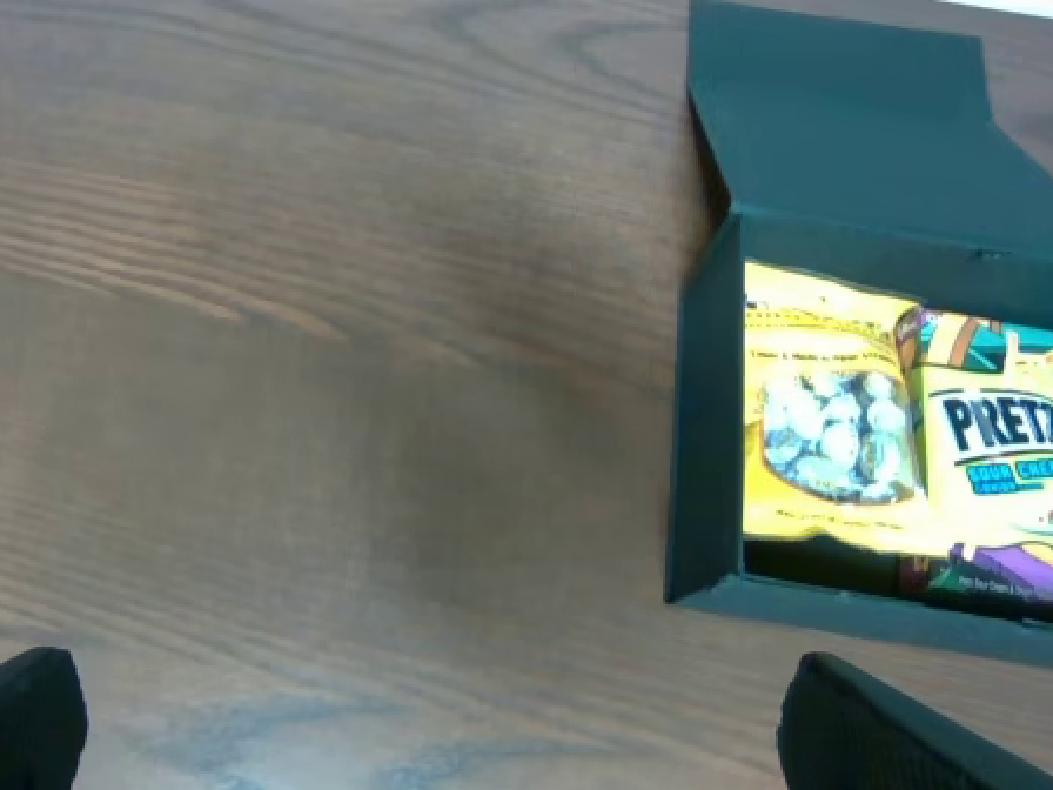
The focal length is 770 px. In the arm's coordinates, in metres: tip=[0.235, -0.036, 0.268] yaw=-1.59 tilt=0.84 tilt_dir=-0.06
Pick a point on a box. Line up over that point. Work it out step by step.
Box: pixel (877, 191)
Where the gripper would land: (396, 723)
Gap right in the picture ≈ 0.248 m
Gap up in the picture ≈ 0.263 m
Picture right, in the arm's axes = (cos(yaw), sin(yaw)) = (cos(-1.59), sin(-1.59)) = (-0.019, -1.000)
Picture up, in the arm's axes = (-sin(yaw), cos(yaw)) = (1.000, -0.019)
Move = gap right · picture right + gap up · picture up = 0.248 · (-0.019, -1.000) + 0.263 · (1.000, -0.019) = (0.258, -0.253) m
Target = tip + move = (0.235, -0.036) + (0.258, -0.253) = (0.493, -0.289) m
Length of the move = √(0.258² + (-0.253)²) = 0.361 m
Lined up before moving (within 0.02 m)? 0.361 ≥ 0.02, so no
